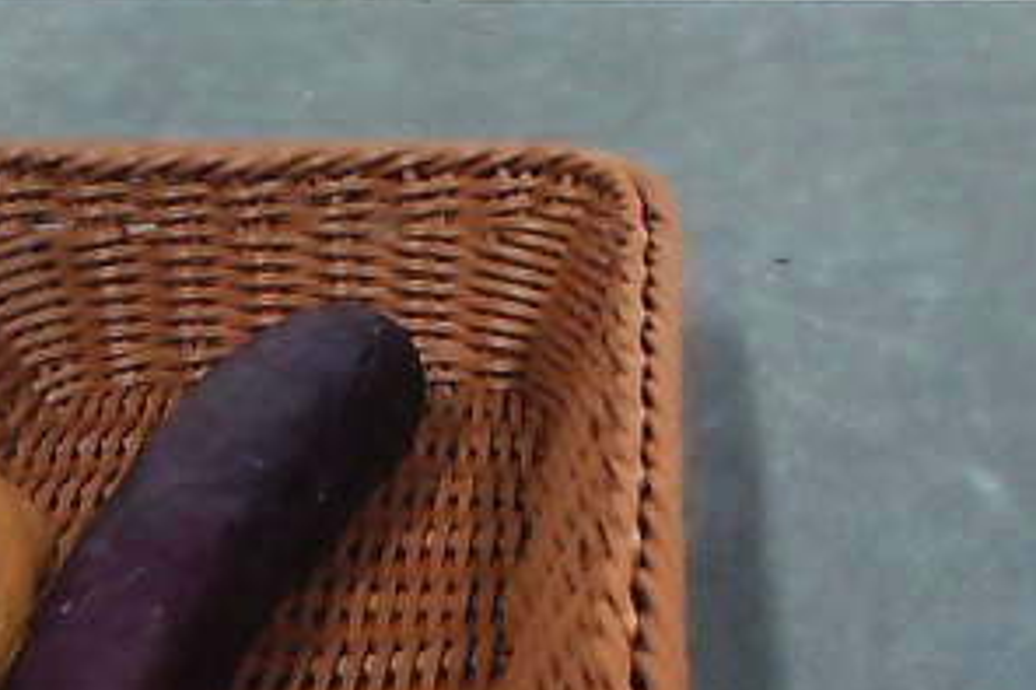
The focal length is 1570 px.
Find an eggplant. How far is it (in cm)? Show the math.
Position in the image: (250, 478)
Endpoints: (96, 517), (254, 633)
Span in pixels = sqrt((254 - 96)**2 + (633 - 517)**2) = 196 px
Real span ~ 3.6 cm
Depth = focal length * real span / span in pixels = 1570 * 3.6 / 196 = 28.8 cm
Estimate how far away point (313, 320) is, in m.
0.357
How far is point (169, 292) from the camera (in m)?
0.392
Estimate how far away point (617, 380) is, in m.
0.296
